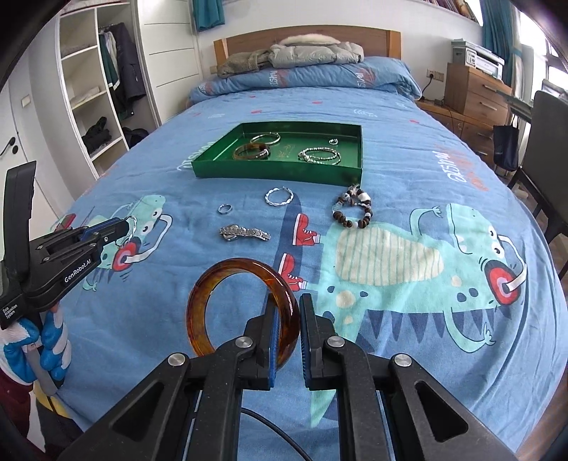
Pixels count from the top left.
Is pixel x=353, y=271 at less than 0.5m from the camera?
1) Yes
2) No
1
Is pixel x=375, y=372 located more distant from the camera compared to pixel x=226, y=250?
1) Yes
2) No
2
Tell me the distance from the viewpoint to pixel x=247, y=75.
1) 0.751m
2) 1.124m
2
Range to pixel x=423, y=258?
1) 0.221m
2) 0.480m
1
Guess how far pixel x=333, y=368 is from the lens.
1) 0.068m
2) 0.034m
1
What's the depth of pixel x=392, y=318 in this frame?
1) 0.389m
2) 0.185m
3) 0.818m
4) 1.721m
2
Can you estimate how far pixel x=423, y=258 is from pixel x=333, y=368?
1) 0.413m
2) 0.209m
2
